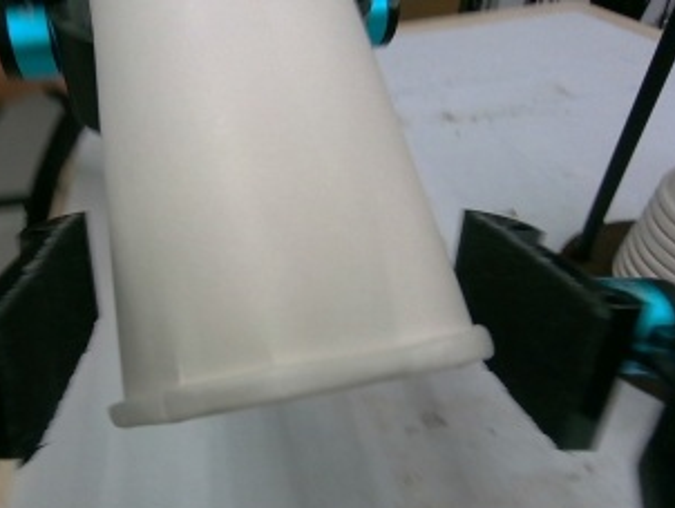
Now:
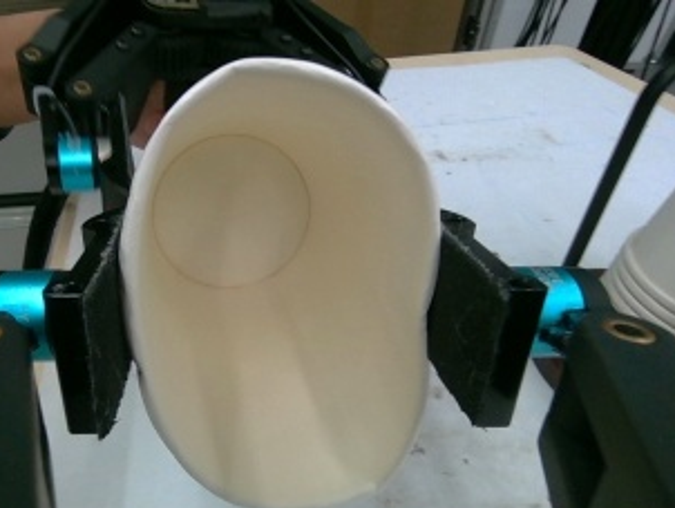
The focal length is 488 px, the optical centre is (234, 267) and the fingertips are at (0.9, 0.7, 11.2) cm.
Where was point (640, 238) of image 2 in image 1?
out of view
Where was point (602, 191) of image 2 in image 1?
[626, 140]
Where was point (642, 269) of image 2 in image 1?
out of view
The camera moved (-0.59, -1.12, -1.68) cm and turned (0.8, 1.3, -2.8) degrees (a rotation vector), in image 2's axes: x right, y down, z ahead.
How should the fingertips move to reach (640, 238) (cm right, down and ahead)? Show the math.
Same point in image 1: out of view, so can't triangulate
Depth by eye ≈ 20.1 cm
Right of the camera ≈ 16.9 cm
Down from the camera ≈ -1.2 cm
Offset = (right, down, depth) − fingertips = (16.9, -1.2, 20.1) − (0.9, 0.7, 11.2) = (16.0, -1.9, 8.9) cm
Is that point where the fingertips would close? no
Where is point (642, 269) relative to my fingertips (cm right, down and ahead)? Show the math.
Same point in image 1: out of view, so can't triangulate
Depth by eye ≈ 19.4 cm
Right of the camera ≈ 16.4 cm
Down from the camera ≈ 0.1 cm
Offset = (right, down, depth) − fingertips = (16.4, 0.1, 19.4) − (0.9, 0.7, 11.2) = (15.5, -0.6, 8.2) cm
Is that point where the fingertips would close? no
